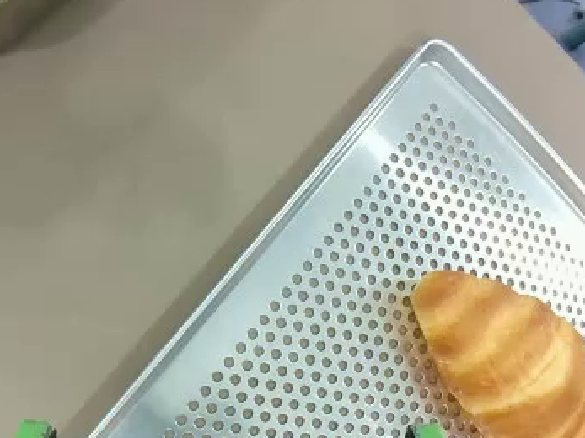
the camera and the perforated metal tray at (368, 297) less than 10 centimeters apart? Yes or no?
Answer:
No.
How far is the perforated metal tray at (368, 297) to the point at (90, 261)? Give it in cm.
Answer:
Roughly 12.8 centimeters.
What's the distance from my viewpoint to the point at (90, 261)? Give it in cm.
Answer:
Maybe 25.2 centimeters.
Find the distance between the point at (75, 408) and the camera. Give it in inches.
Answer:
I'd estimate 9.3 inches.
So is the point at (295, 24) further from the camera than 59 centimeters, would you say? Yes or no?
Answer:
No.
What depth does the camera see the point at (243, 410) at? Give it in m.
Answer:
Roughly 0.257 meters from the viewpoint.
